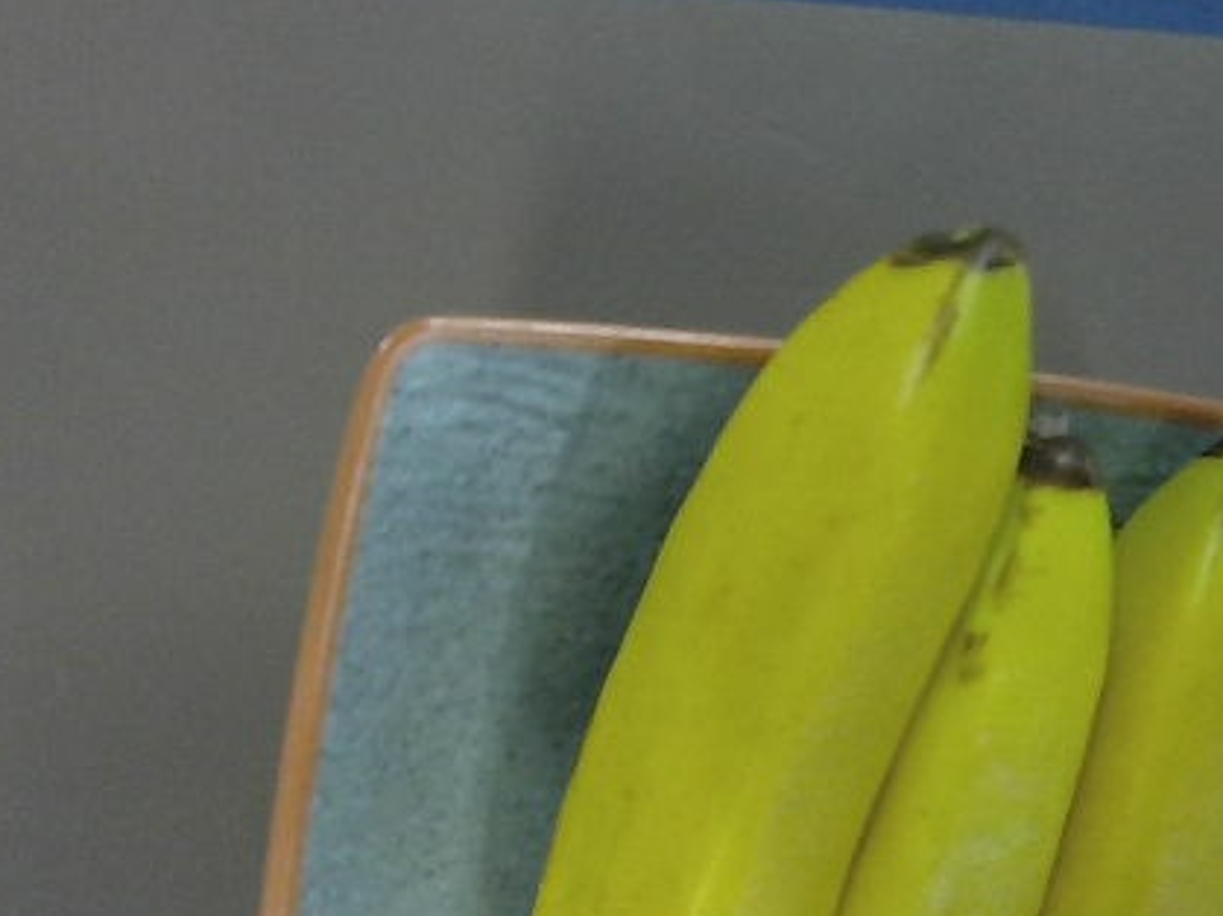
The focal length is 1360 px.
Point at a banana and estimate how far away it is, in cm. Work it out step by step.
Position in the image: (811, 577)
Opposite edges: (624, 643), (899, 733)
Size in the image = √((899 - 624)² + (733 - 643)²) = 289 px
Actual size ≈ 3.5 cm
Depth = focal length × actual size / size in the image = 1360 × 3.5 / 289 = 16.5 cm
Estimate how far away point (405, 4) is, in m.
0.237
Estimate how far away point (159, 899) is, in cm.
22.5
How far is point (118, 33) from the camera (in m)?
0.220
